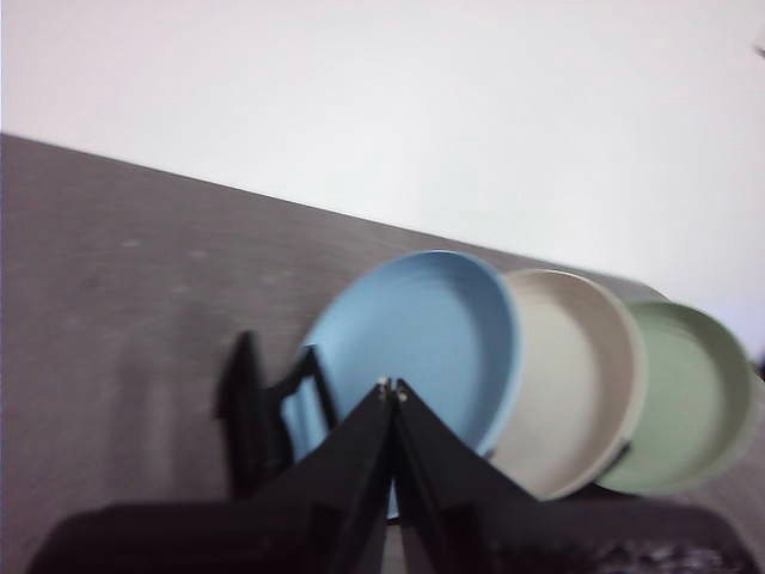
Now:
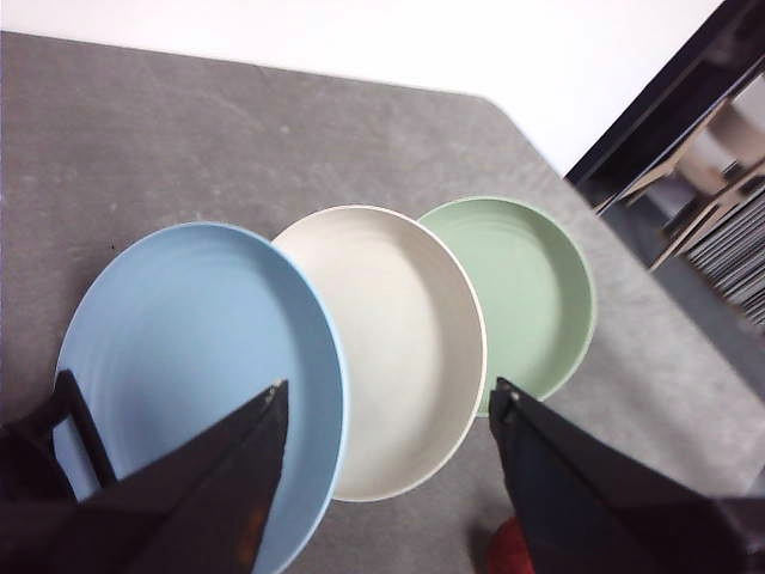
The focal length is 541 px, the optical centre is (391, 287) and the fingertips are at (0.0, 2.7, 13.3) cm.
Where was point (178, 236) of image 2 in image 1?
[410, 262]
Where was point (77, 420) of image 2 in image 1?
[318, 382]
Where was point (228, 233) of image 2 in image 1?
[449, 260]
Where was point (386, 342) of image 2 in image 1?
[550, 386]
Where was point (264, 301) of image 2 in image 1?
[463, 323]
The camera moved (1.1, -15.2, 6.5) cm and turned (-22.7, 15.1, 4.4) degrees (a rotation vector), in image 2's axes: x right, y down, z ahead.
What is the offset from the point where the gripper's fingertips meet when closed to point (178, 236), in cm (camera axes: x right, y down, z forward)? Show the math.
In image 1: (410, 262)
Lens distortion: small
Corrected for the turn = (410, 262) rotated by (22.7, -15.1, -4.4) degrees = (246, 30)
Disparity in y = 30 - 236 = -206 px
Pixels from centre = 30 - 287 = -257 px
Depth = (focal length * move down - pixels from centre * move ahead) / disparity = (541 * (-15.2) - (-257) * 6.5) / (-206) = (-8223.2 - (-1670.5)) / (-206) = -6552.7 / (-206) = 31.8 cm
Right of the camera = (x - centre x) * depth / focal length = (178 - 391) * 31.8 / 541 = -12.5 cm
Down from the camera = (y - centre y) * depth / focal length = (236 - 287) * 31.8 / 541 = -3.0 cm
From the fingertips = (right, down, depth) - fingertips = (-12.5, -3.0, 31.8) - (0.0, 2.7, 13.3) = (-12.5, -5.7, 18.5) cm
Would the fingertips close on that exact spot? no
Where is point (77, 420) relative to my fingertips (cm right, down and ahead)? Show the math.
In image 1: (318, 382)
Lens distortion: small
Corrected for the turn = (318, 382) rotated by (22.7, -15.1, -4.4) degrees = (160, 174)
Disparity in y = 174 - 420 = -246 px
Pixels from centre = 174 - 287 = -113 px
Depth = (focal length * move down - pixels from centre * move ahead) / disparity = (541 * (-15.2) - (-113) * 6.5) / (-246) = (-8223.2 - (-734.5)) / (-246) = -7488.7 / (-246) = 30.4 cm
Right of the camera ≈ -17.5 cm
Down from the camera ≈ 7.4 cm
From the fingertips = (right, down, depth) - fingertips = (-17.5, 7.4, 30.4) - (0.0, 2.7, 13.3) = (-17.5, 4.7, 17.1) cm
Would the fingertips close on that exact spot? no
